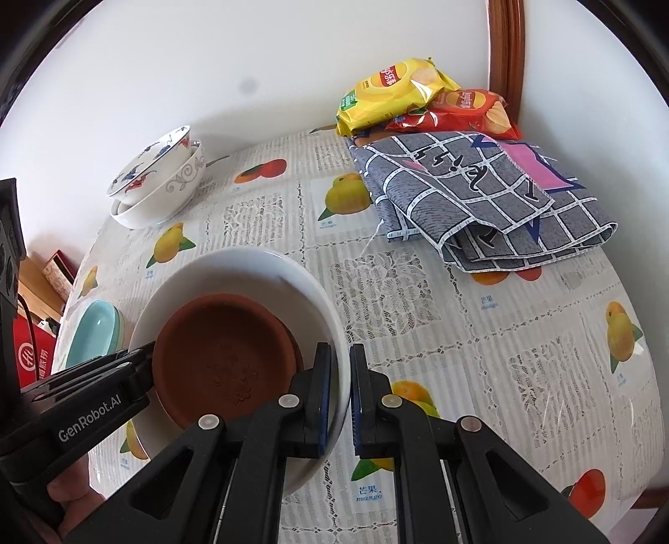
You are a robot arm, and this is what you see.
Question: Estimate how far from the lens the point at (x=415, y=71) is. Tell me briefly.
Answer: The point at (x=415, y=71) appears at a camera distance of 9.8 inches.

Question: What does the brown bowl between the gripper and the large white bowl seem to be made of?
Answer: It seems to be made of clay or terracotta.

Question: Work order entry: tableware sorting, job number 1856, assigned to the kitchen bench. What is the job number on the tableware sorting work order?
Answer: Job number 1856.

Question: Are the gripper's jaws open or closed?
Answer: Slightly open.

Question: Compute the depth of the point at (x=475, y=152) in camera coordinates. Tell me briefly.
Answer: The point at (x=475, y=152) has a depth from the camera of 9.0 inches.

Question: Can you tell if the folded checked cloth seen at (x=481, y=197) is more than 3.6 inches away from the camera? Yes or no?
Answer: Yes.

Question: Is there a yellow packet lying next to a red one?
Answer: Yes, there is.

